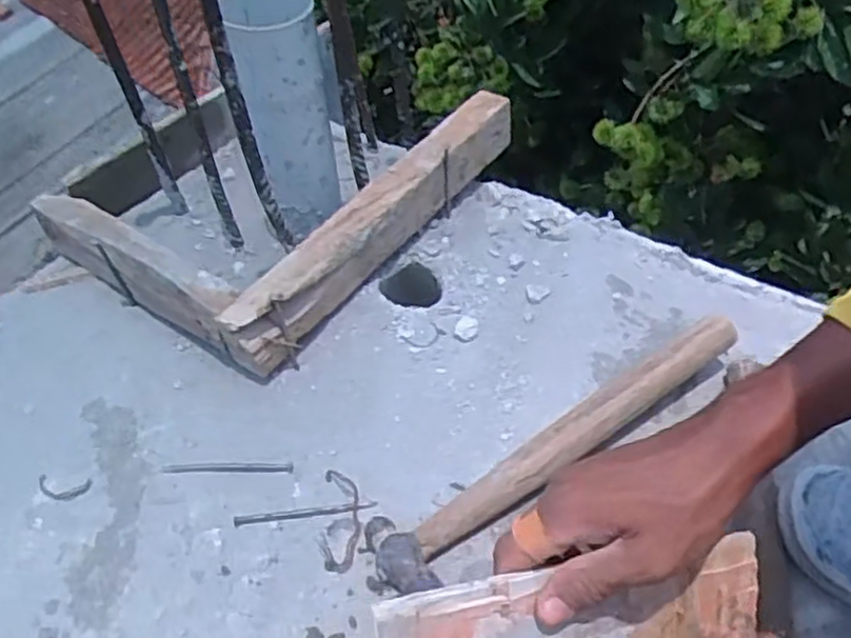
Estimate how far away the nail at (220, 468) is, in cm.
62.0
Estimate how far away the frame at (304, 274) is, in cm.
79.9
